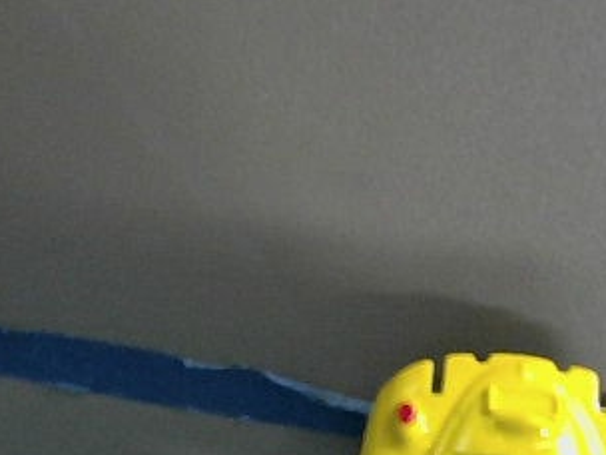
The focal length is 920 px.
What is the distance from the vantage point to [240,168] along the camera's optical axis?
14.8cm

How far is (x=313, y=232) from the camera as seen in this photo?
0.149 meters

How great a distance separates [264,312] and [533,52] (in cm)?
6.1

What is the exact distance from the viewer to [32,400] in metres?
0.167

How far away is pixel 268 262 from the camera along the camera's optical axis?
0.152 metres

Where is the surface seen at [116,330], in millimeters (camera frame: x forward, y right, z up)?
(160, -31, -17)

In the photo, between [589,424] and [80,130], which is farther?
[80,130]

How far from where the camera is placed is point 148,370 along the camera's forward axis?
162mm

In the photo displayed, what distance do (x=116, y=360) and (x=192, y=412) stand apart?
16 mm

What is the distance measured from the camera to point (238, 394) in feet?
0.526

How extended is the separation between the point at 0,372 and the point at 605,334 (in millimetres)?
103

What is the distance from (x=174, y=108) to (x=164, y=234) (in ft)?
0.069

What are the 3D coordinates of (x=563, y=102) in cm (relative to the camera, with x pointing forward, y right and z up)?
(13.6, 3.9, 1.9)

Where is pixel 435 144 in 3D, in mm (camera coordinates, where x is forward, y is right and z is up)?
(141, 21, 13)

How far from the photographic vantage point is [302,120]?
14.4 cm

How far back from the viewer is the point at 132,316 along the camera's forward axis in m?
0.159

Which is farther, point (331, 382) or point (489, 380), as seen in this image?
point (331, 382)

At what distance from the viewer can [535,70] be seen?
0.444ft

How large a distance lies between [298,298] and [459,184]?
3.3 centimetres

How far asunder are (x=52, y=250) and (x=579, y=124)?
0.087 metres
